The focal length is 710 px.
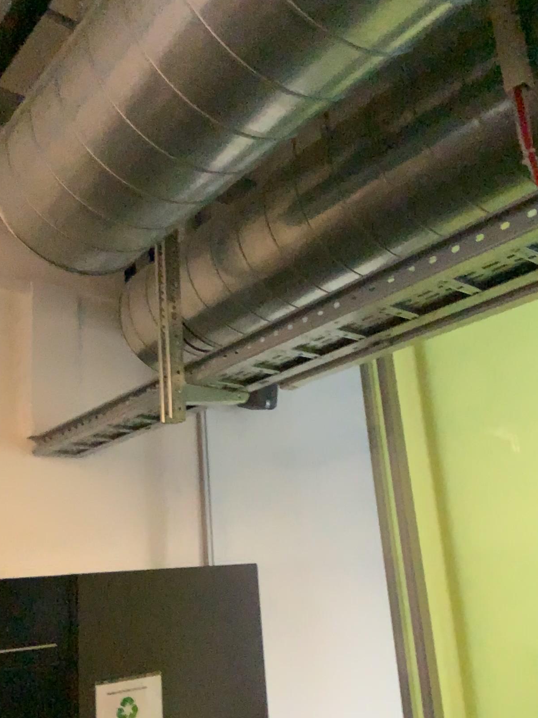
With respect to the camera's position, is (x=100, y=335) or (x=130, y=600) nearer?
(x=130, y=600)

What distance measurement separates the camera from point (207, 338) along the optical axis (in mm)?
2147

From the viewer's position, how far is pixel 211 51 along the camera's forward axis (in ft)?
3.44

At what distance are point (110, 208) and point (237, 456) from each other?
6.68 feet

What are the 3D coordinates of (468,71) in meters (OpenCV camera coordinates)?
(0.39, -0.56, 1.42)

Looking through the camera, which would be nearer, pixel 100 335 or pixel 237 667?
pixel 237 667

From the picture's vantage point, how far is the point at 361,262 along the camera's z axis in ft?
5.53

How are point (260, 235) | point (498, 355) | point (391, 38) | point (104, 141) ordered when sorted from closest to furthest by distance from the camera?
point (391, 38)
point (104, 141)
point (260, 235)
point (498, 355)

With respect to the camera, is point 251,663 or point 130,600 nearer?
point 130,600

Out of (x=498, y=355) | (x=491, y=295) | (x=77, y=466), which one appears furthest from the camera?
(x=77, y=466)

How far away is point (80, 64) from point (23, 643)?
1442 mm

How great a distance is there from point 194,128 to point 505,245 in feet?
1.86

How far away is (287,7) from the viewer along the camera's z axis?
37.9 inches

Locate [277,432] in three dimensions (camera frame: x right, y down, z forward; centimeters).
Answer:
(4, 36, 349)

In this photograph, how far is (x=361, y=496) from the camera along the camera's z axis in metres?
3.73

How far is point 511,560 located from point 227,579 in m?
0.91

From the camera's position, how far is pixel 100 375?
2851mm

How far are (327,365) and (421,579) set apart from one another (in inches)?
29.3

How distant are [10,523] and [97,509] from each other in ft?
1.14

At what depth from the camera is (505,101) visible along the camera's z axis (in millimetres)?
1352

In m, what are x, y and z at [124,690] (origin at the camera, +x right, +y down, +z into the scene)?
(-0.41, 0.93, 1.99)

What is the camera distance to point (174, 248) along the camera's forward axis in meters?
2.06

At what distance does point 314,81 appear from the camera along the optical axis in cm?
105
